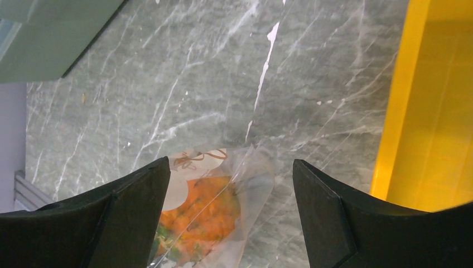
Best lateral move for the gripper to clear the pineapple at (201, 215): right.
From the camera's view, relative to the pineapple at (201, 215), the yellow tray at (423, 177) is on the right.
